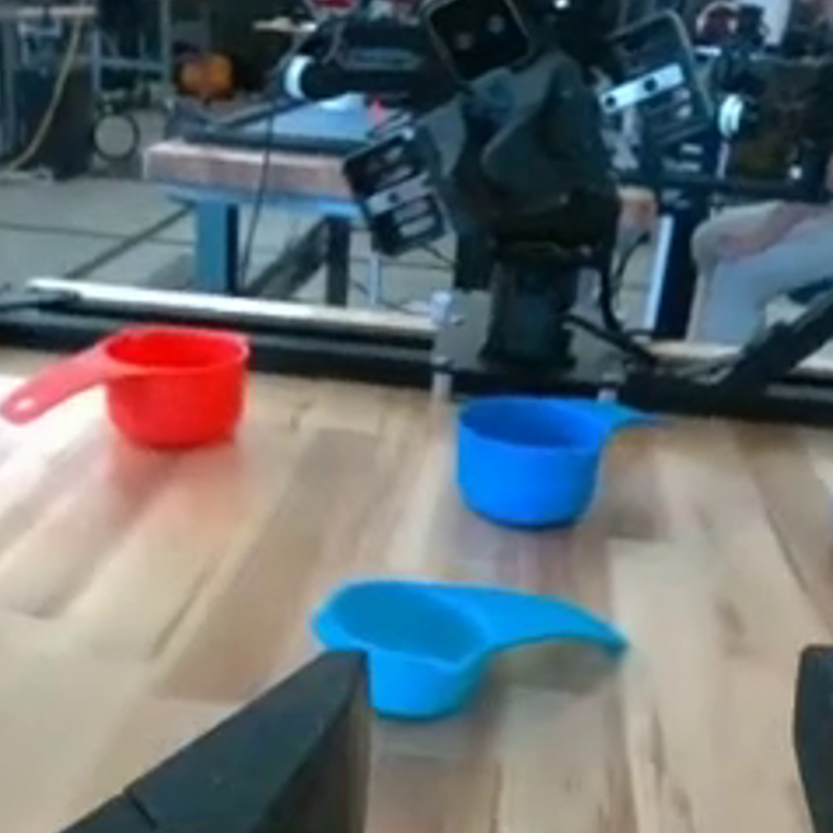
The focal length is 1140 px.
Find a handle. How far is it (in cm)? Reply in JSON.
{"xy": [85, 372], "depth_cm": 60.1}
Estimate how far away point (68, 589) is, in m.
0.473
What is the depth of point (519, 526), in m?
0.570
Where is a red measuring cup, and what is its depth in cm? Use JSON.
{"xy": [162, 369], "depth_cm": 60.5}
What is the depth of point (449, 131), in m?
0.547
